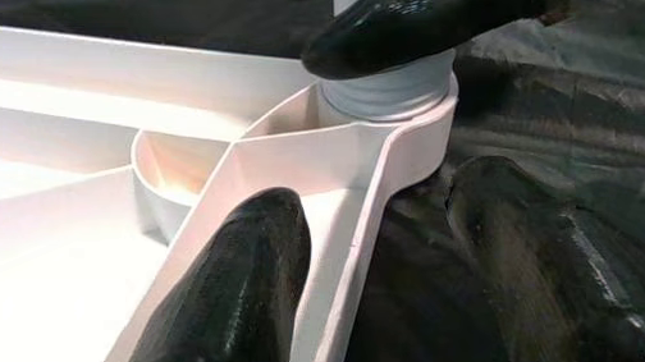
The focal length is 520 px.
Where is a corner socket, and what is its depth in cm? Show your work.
Position in the image: (388, 105)
Edge pixels: (325, 105), (450, 80)
Size in pixels = sqrt((450 - 325)**2 + (105 - 80)**2) = 127 px
Physical size ~ 4.6 cm
Distance from the camera = focal length * physical size / size in pixels = 520 * 4.6 / 127 = 18.8 cm
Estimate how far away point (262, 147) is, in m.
0.167
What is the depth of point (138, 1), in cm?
31.4
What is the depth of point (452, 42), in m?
0.170
